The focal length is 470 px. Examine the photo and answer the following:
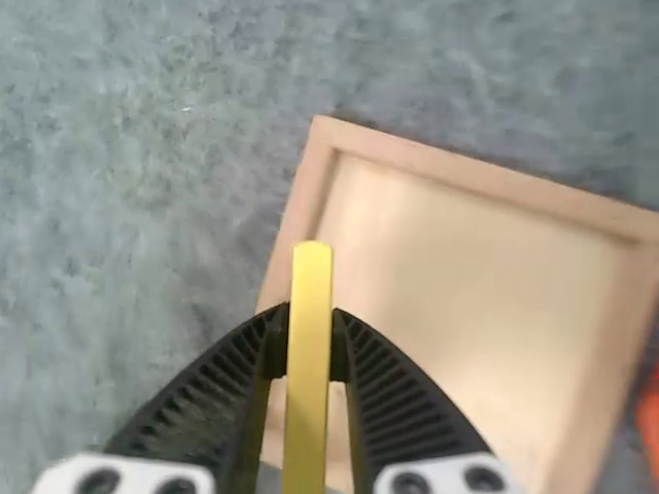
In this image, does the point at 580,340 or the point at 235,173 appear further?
the point at 235,173

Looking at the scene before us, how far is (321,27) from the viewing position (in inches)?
6.91

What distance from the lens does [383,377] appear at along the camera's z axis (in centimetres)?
10.1

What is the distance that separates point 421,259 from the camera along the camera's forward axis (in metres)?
0.17

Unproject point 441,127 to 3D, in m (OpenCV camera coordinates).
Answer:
(0.042, -0.041, 0.167)

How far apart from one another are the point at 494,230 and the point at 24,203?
7.57 inches

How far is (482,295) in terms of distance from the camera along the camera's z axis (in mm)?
164

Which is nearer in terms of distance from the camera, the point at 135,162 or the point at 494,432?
the point at 494,432

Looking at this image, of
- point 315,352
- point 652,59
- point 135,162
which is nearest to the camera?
point 315,352

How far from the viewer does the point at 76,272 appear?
0.20 meters

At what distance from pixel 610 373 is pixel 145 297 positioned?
172 millimetres

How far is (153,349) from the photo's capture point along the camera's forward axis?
18.8cm

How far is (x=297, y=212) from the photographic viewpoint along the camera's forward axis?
0.18 meters

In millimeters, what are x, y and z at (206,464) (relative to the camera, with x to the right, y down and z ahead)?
(-19, 36, 77)

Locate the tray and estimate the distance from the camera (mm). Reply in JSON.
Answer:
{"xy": [293, 220], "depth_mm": 176}

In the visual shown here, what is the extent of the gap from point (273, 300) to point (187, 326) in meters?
0.04

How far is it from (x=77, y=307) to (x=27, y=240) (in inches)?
1.48

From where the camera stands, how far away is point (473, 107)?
0.17 meters
